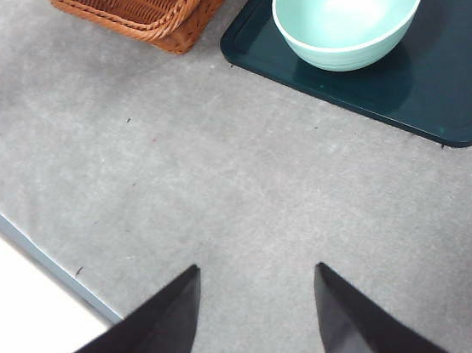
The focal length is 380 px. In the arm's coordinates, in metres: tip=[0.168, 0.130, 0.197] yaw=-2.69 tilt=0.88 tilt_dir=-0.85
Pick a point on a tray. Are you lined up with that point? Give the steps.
Tray: at (453, 84)
Where the gripper would land if lowered straight down: (331, 334)
Offset right in the image ≈ 0.117 m
Offset up in the image ≈ 0.191 m
Image right, in the arm's axes = (cos(yaw), sin(yaw)) = (cos(-2.69), sin(-2.69)) = (-0.900, -0.436)
Image up, in the arm's axes = (-sin(yaw), cos(yaw)) = (0.436, -0.900)
Move = offset right * image right + offset up * image up = 0.117 * (-0.900, -0.436) + 0.191 * (0.436, -0.900) = (-0.022, -0.223) m
Target = tip + move = (0.168, 0.130) + (-0.022, -0.223) = (0.146, -0.093) m
Distance to move = sqrt((-0.022)^2 + (-0.223)^2) = 0.224 m
Lined up (within 0.02 m)? 0.224 >= 0.02, so no
